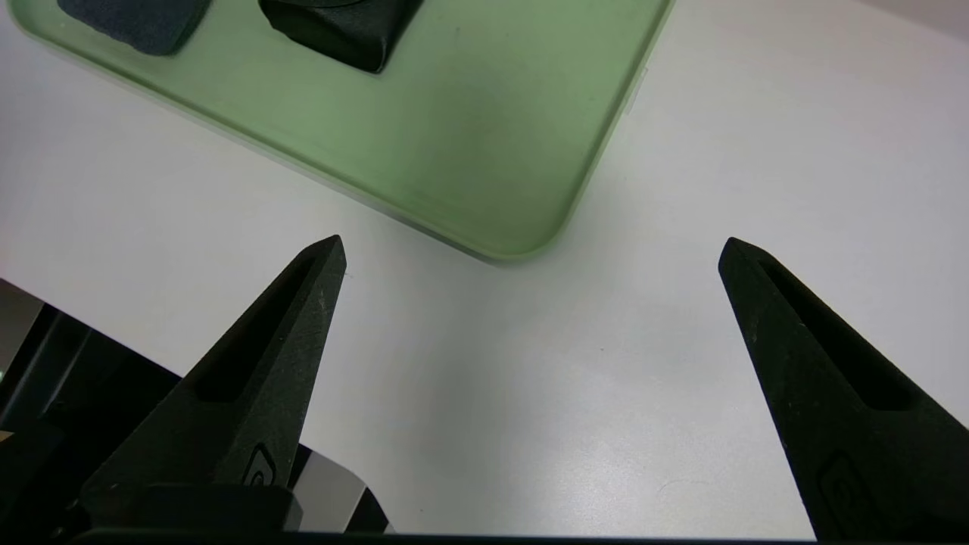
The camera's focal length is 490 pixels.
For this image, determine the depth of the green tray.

0.287 metres

